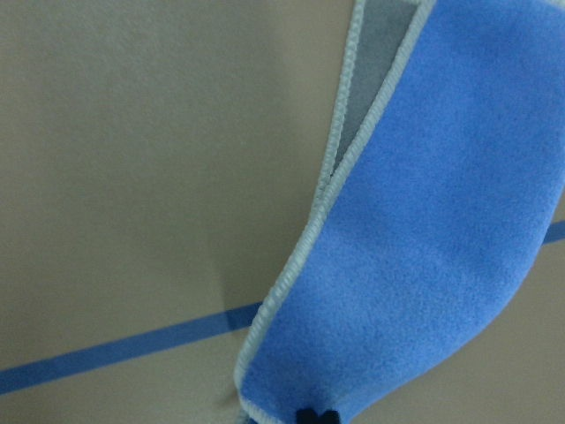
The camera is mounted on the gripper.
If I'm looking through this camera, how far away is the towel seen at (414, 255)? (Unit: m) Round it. Roughly 0.19 m.
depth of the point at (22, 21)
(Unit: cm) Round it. About 17 cm from the camera.
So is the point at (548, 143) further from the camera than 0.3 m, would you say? No.
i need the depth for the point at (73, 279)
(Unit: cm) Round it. It's about 18 cm away.
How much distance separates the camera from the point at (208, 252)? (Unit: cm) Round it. Approximately 19 cm.
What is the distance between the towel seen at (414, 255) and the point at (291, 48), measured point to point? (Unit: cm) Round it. About 11 cm apart.
